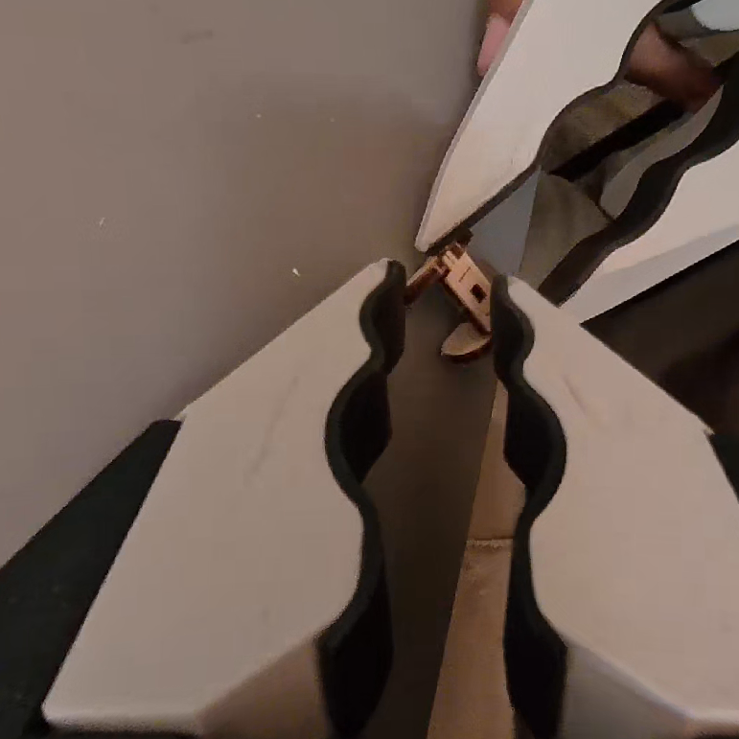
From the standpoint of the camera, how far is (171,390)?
13.4 centimetres

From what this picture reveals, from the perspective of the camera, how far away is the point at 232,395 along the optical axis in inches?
4.09

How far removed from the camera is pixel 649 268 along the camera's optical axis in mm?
157

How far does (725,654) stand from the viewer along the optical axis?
6.6 centimetres

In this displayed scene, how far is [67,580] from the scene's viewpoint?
80 mm

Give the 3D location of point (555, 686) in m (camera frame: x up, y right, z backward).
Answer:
(-0.030, 0.018, -0.072)

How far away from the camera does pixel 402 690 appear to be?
14.2 centimetres

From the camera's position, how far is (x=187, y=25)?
155 mm

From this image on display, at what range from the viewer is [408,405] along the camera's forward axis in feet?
0.52

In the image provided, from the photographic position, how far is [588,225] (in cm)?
21.0
